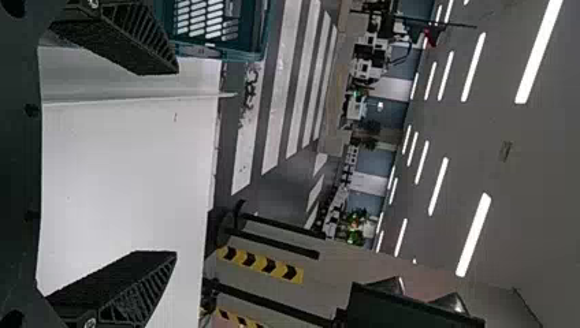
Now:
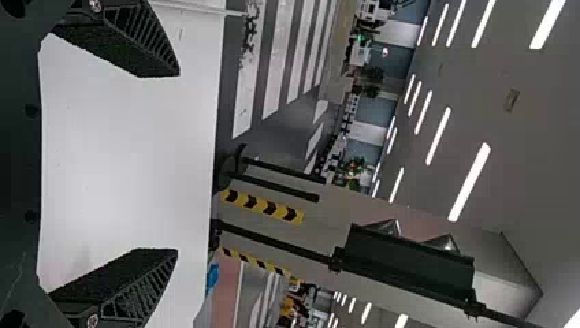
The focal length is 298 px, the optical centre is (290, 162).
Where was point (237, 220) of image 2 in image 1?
[235, 280]
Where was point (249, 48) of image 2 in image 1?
[248, 108]
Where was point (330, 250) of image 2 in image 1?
[331, 313]
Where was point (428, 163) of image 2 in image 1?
[431, 214]
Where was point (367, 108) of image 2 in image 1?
[366, 159]
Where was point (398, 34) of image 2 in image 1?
[392, 89]
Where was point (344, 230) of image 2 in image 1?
[345, 289]
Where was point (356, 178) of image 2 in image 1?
[359, 230]
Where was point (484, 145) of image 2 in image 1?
[485, 196]
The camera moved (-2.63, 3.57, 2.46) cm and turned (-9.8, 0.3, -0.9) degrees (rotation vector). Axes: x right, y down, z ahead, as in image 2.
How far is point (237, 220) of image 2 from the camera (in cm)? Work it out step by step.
Match in image 1: (235, 280)
Lens distortion: small
With the camera's turn undone = (235, 280) rotated by (9.8, -0.3, 0.9) degrees = (235, 224)
Shift in y = 224 - 220 = 4 px, too small to triangulate
Estimated depth ≈ 286.7 cm
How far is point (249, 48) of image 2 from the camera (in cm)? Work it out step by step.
Match in image 1: (248, 108)
Lens distortion: small
With the camera's turn undone = (248, 108) rotated by (9.8, -0.3, 0.9) degrees = (246, 52)
Shift in y = 52 - 48 = 4 px, too small to triangulate
Estimated depth ≈ 250.3 cm
